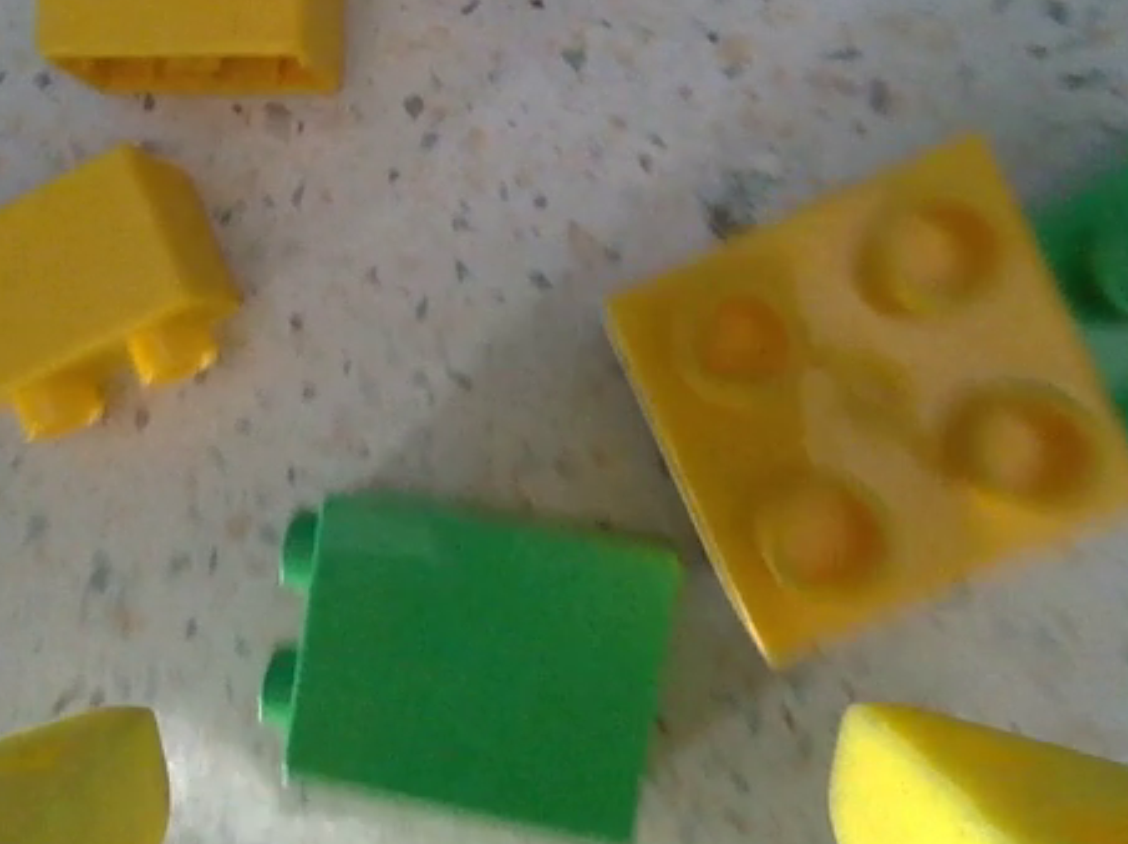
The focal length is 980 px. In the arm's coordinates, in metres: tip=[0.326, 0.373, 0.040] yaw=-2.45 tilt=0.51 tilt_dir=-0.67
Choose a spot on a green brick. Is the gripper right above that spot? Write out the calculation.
Green brick: at (474, 663)
Where the gripper would land: (505, 728)
Offset right in the picture ≈ -0.003 m
Offset up in the picture ≈ 0.007 m
Picture right, in the arm's axes = (cos(yaw), sin(yaw)) = (cos(-2.45), sin(-2.45)) = (-0.770, -0.638)
Picture up, in the arm's axes = (-sin(yaw), cos(yaw)) = (0.638, -0.770)
Move = offset right × picture right + offset up × picture up = -0.003 × (-0.770, -0.638) + 0.007 × (0.638, -0.770) = (0.007, -0.003) m
Target = tip + move = (0.326, 0.373) + (0.007, -0.003) = (0.333, 0.370) m
Length of the move = √(0.007² + (-0.003)²) = 0.008 m
Lined up (within 0.02 m)? 0.008 < 0.02, so yes
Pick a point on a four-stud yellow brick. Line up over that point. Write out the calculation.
Four-stud yellow brick: at (872, 392)
Where the gripper would land: (505, 728)
Offset right in the picture ≈ 0.031 m
Offset up in the picture ≈ 0.034 m
Picture right, in the arm's axes = (cos(yaw), sin(yaw)) = (cos(-2.45), sin(-2.45)) = (-0.770, -0.638)
Picture up, in the arm's axes = (-sin(yaw), cos(yaw)) = (0.638, -0.770)
Move = offset right × picture right + offset up × picture up = 0.031 × (-0.770, -0.638) + 0.034 × (0.638, -0.770) = (-0.002, -0.046) m
Target = tip + move = (0.326, 0.373) + (-0.002, -0.046) = (0.324, 0.327) m
Length of the move = √((-0.002)² + (-0.046)²) = 0.046 m
Already lined up (within 0.02 m)? 0.046 ≥ 0.02, so no
